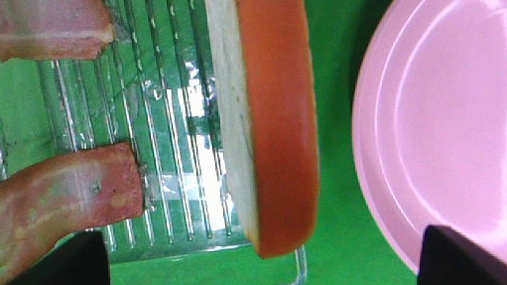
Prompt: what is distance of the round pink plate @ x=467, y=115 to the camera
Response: about 0.26 m

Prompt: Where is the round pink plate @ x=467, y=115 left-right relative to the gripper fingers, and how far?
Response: right 0.11 m

